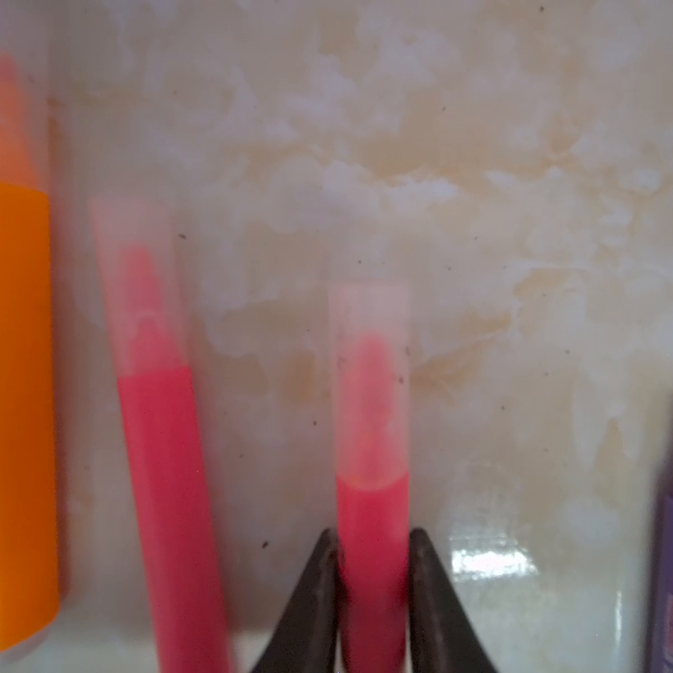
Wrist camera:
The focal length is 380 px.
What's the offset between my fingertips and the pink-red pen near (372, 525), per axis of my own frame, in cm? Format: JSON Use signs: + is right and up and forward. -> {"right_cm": 0.1, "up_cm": 1.6, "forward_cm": -0.5}
